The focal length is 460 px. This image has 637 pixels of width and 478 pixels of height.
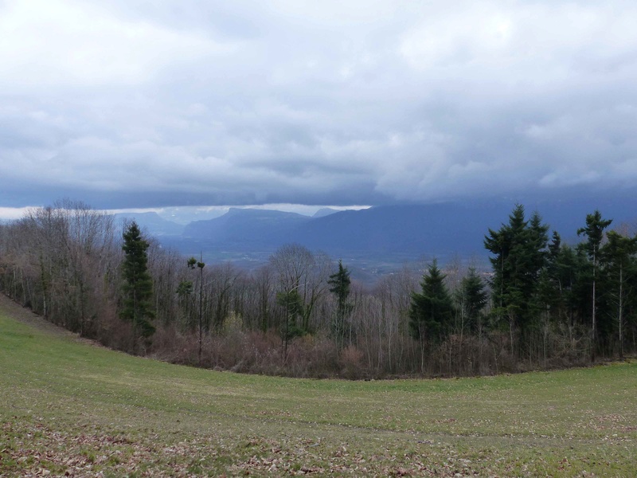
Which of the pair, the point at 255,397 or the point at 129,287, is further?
the point at 129,287

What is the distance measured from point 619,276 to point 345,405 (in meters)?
36.0

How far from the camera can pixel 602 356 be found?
48.8 meters

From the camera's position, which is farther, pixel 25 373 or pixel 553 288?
pixel 553 288

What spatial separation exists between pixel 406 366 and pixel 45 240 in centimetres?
5451

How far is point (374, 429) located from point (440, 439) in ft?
12.7

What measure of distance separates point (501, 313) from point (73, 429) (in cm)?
4647

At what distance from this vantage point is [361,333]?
65.9 meters

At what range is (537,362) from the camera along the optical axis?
49094mm

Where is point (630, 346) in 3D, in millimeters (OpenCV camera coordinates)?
(33406, 11477, 49312)

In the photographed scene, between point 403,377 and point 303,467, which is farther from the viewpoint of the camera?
point 403,377

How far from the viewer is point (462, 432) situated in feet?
58.7

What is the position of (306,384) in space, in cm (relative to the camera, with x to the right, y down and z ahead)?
(-101, 1272, 4028)

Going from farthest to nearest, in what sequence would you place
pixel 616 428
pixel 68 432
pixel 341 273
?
pixel 341 273 → pixel 616 428 → pixel 68 432

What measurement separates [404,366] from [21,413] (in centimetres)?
4481

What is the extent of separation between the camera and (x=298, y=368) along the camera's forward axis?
53.9 meters

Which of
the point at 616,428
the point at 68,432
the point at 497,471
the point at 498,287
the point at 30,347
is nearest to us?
the point at 497,471

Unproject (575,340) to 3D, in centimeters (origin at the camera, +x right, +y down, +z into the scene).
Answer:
(2680, 1060, 4803)

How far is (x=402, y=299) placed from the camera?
255 feet

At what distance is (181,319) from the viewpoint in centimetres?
7544

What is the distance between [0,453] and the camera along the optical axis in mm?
10500

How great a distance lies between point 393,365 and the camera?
5547cm

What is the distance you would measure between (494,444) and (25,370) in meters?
31.6
